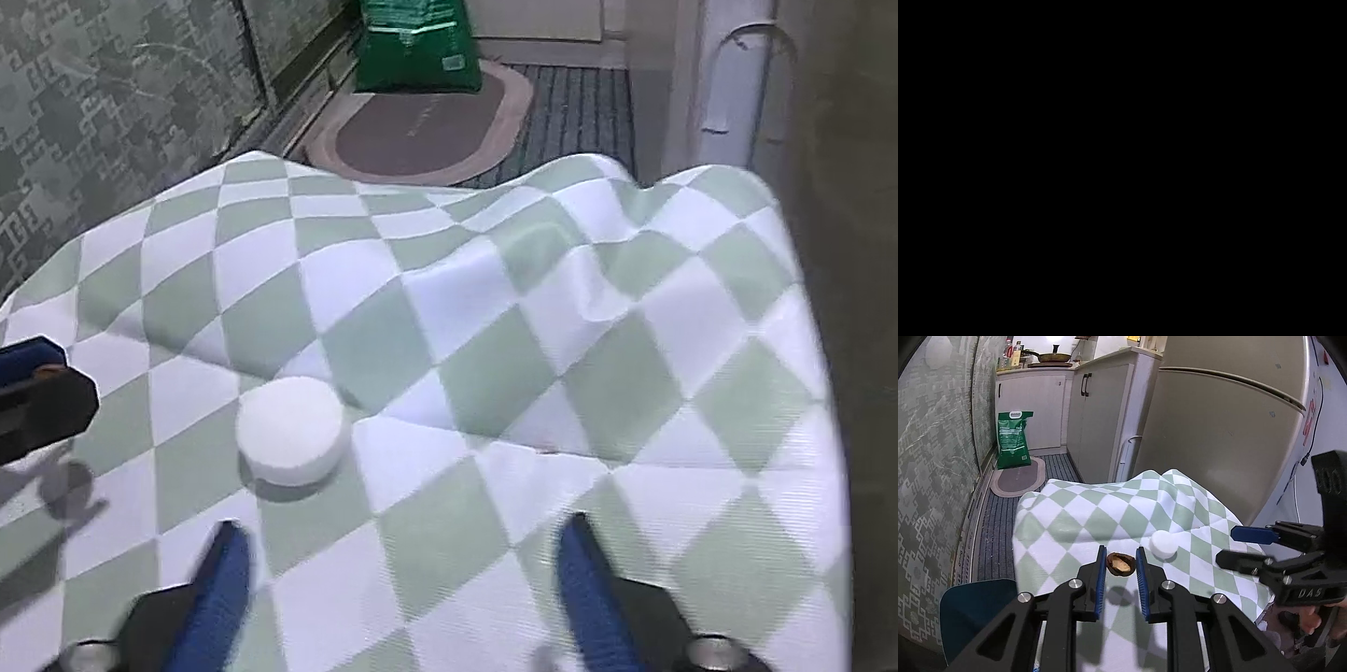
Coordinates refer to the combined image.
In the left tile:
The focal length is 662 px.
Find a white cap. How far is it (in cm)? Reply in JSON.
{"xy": [292, 432], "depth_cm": 17.5}
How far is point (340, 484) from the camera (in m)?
0.171
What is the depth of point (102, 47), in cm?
65.6
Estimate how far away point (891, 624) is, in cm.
19.1
